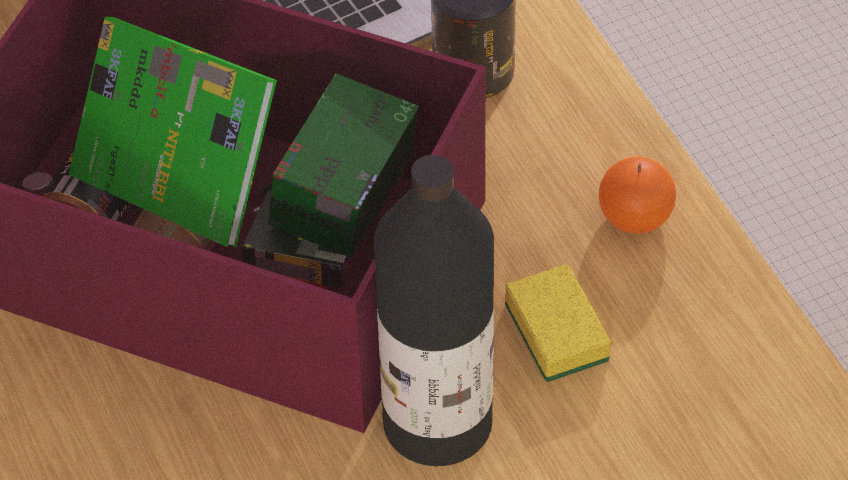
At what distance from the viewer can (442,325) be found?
181.2cm

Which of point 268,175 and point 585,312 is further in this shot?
point 268,175

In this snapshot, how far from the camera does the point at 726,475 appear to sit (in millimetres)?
1948

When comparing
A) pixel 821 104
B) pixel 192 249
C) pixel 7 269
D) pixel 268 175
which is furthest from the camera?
pixel 821 104

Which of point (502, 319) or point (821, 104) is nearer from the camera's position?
point (502, 319)

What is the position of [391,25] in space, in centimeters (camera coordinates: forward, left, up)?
(224.1, 2.9, 19.5)

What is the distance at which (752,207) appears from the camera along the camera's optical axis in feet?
9.49

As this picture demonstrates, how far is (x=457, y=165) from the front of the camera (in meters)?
2.00

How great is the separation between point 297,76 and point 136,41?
15.6 cm

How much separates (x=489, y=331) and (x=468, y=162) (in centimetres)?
21.6

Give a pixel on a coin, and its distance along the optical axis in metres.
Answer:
(36, 181), 2.075 metres

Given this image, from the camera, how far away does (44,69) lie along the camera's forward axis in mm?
2106

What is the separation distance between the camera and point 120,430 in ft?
6.51

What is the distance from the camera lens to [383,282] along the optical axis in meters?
1.80

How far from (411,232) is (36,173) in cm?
45.5

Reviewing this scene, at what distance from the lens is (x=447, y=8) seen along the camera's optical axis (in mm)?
2120

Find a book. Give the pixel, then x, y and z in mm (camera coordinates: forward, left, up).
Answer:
(172, 130), at (1973, 201, 87)

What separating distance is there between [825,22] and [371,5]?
3.234ft

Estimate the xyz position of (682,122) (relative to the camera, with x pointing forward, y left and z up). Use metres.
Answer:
(2.976, -0.311, 0.142)
